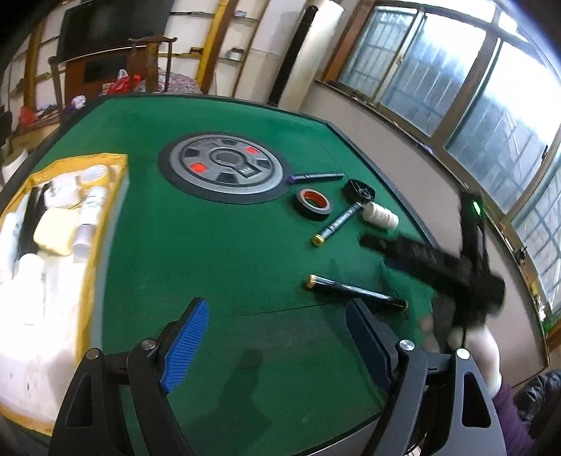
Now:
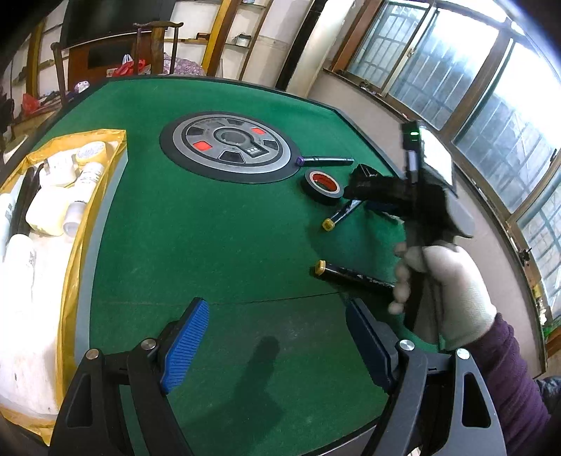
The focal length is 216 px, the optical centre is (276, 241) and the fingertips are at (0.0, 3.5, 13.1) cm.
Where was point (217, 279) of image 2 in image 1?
[215, 294]
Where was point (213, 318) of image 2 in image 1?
[211, 329]
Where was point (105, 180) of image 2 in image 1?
[109, 203]
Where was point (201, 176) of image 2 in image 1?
[198, 198]
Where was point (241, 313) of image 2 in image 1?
[236, 324]
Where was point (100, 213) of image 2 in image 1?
[107, 235]
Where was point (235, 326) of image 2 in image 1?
[232, 335]
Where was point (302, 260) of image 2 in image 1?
[293, 275]
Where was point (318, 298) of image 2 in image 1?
[309, 309]
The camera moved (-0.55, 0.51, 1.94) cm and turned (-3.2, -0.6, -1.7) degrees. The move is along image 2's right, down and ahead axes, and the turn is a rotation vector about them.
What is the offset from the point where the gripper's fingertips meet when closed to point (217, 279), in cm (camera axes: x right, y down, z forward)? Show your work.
Same point in image 1: (215, 294)
Lens distortion: small
With the camera's turn undone = (215, 294) rotated by (3.2, 0.6, 1.7) degrees = (217, 279)
Parallax in x = 217 - 217 = 0 px, too small to triangulate
Estimated depth ~ 17.0 cm
Right of the camera ~ -4.8 cm
Down from the camera ~ 3.1 cm
Offset = (right, down, depth) - fingertips = (-4.8, 3.1, 17.0) - (0.0, 3.5, 13.1) = (-4.8, -0.4, 3.9) cm
If I closed now, would that point be between the fingertips? no
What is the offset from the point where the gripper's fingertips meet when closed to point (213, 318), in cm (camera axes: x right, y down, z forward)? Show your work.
Same point in image 1: (211, 329)
Lens distortion: small
With the camera's turn undone = (211, 329) rotated by (3.2, 0.6, 1.7) degrees = (212, 313)
Parallax in y = 313 - 318 = -5 px, too small to triangulate
Estimated depth ~ 15.0 cm
Right of the camera ~ -4.8 cm
Down from the camera ~ 5.8 cm
Offset = (right, down, depth) - fingertips = (-4.8, 5.8, 15.0) - (0.0, 3.5, 13.1) = (-4.8, 2.3, 1.9) cm
If I closed now, would that point be between the fingertips? no
